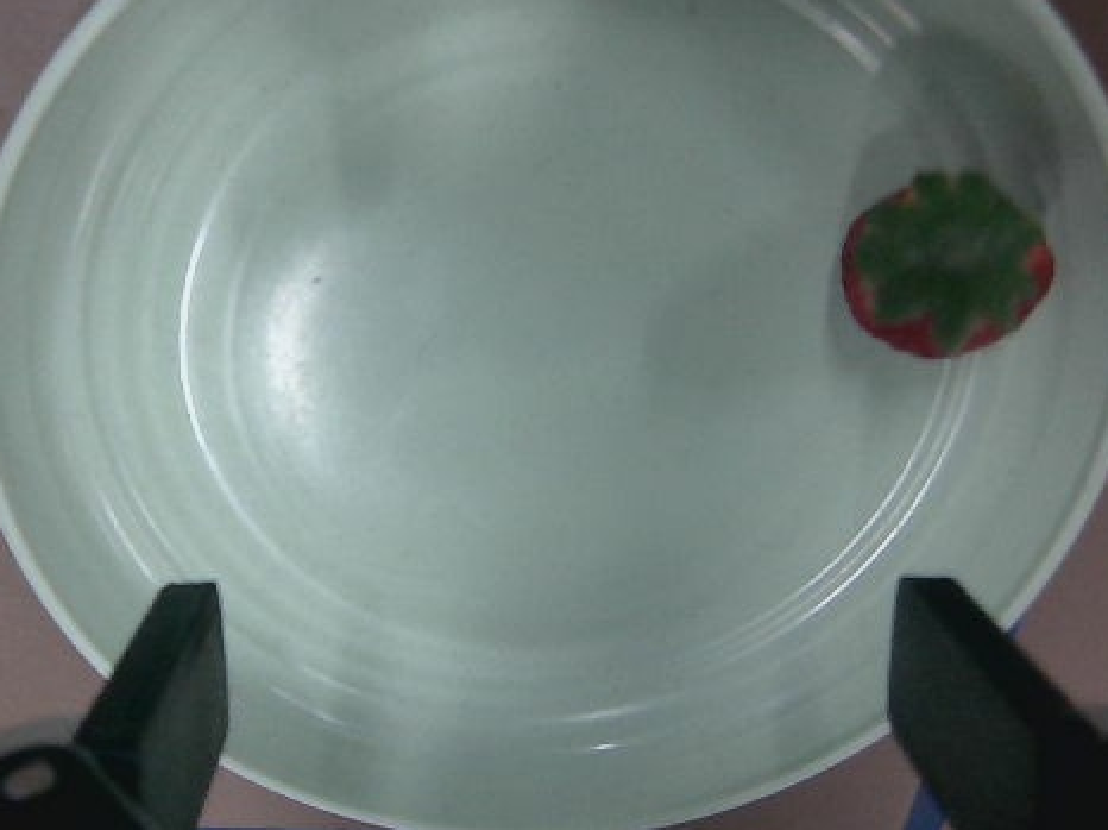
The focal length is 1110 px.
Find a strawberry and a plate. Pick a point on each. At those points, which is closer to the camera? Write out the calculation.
Strawberry: at (945, 260), depth ≈ 17.9 cm
Plate: at (405, 312), depth ≈ 20.0 cm
Depths: 17.9 < 20.0
Closer to the camera: strawberry
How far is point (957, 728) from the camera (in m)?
0.124
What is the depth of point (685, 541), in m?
0.225
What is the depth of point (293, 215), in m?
0.190
